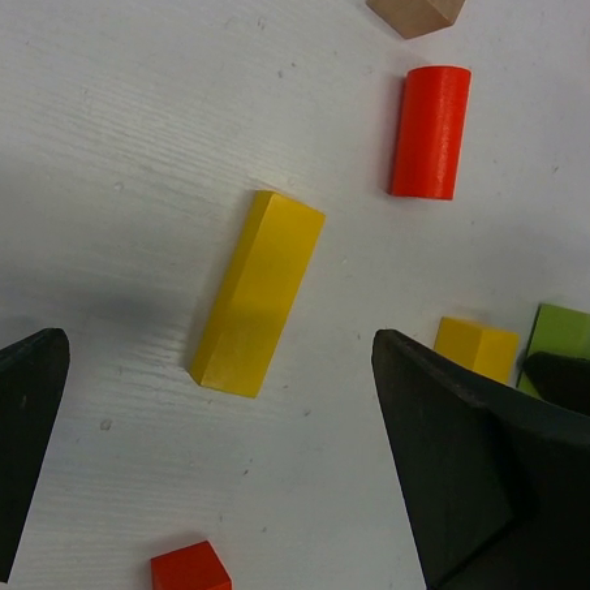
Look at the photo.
(1) If x were measured leftward from the right edge, which of the red cylinder located at (430, 132) and the image centre would have the higher x, the centre or the object?
A: the object
B: the centre
Solution: B
(2) Moving the red cylinder located at (430, 132) the least distance sideways to touch a side border, which border, left or right, would it touch?
A: left
B: right
Solution: B
